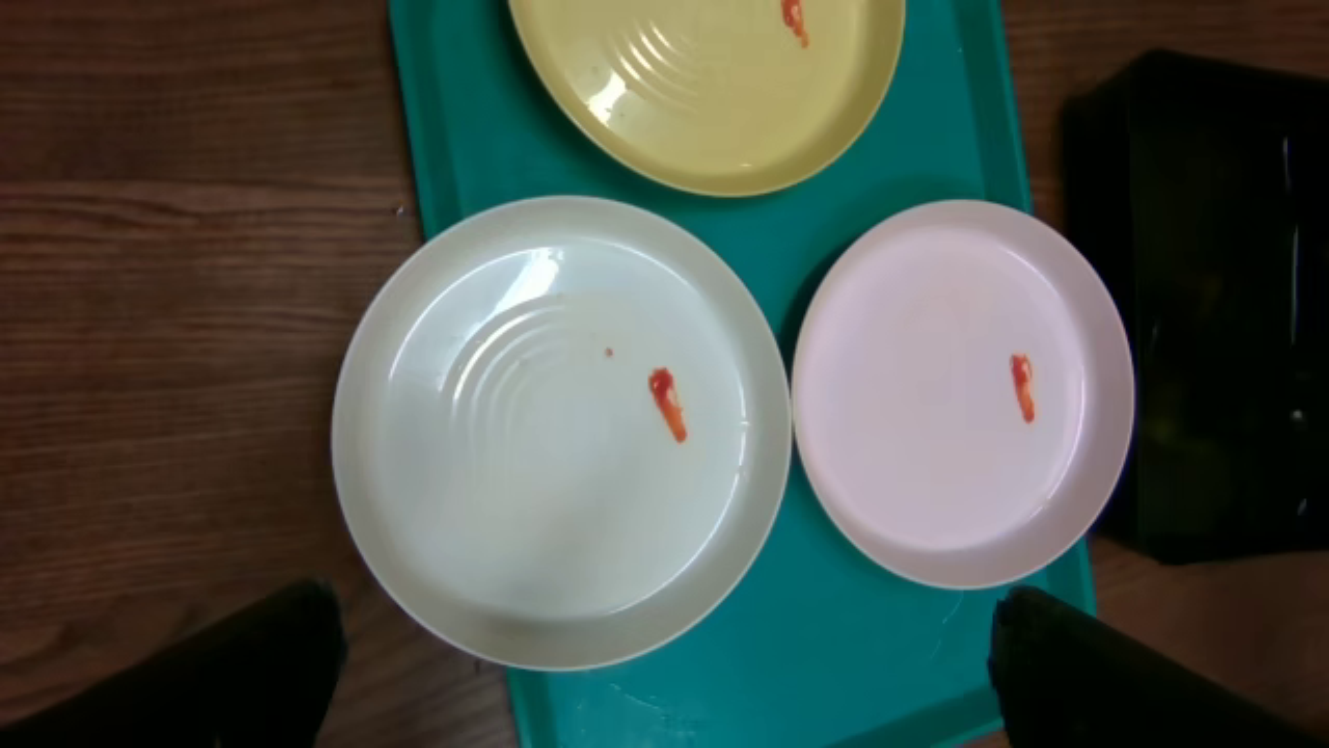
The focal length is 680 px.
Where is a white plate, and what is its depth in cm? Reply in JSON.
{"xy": [561, 429], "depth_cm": 28.3}
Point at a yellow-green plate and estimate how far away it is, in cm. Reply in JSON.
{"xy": [707, 94], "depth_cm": 30.8}
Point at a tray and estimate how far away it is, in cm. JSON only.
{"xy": [447, 125], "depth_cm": 28.3}
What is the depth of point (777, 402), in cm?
29.9
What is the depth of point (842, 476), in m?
0.321
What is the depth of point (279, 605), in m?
0.082
